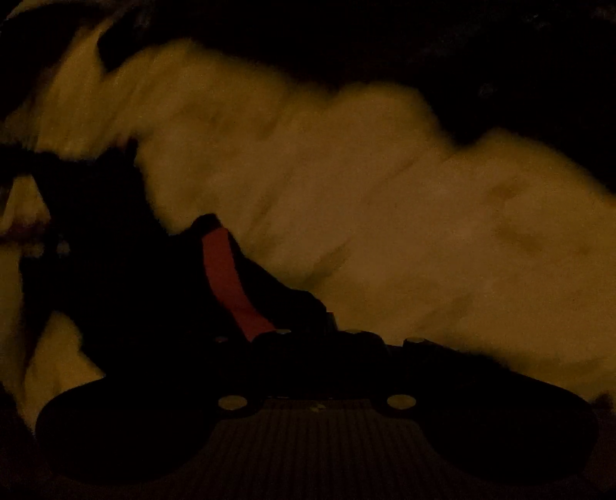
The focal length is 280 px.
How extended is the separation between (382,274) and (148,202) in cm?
23.5

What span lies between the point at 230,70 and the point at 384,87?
7.99 inches

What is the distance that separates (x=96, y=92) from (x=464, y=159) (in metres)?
0.615

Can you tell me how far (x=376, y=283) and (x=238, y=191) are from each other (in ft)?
0.515

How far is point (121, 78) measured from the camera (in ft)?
1.126

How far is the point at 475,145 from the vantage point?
21.7cm

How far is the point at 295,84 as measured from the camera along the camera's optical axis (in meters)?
0.325

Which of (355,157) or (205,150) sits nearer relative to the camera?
(355,157)

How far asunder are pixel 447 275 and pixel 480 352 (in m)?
0.058

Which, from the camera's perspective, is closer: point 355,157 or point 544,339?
point 544,339

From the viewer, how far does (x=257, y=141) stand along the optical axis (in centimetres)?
30.3

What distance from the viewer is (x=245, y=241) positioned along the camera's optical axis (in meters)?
0.232

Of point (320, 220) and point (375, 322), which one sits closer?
point (375, 322)

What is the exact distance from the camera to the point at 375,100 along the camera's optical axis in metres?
0.273

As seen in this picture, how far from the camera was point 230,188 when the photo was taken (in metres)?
0.266

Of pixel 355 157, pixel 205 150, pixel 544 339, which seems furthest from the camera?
pixel 205 150

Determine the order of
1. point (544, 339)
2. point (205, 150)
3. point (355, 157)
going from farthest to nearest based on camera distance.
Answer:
point (205, 150) > point (355, 157) > point (544, 339)

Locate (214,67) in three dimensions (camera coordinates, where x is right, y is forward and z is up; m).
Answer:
(-0.140, 0.319, 0.252)

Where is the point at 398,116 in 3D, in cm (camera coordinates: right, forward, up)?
(8.0, 25.4, 13.3)

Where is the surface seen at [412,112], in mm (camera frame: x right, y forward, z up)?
(95, 253, 139)

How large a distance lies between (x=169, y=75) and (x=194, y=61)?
0.041m

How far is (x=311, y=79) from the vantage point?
1.058 ft

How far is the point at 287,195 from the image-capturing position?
24.3cm
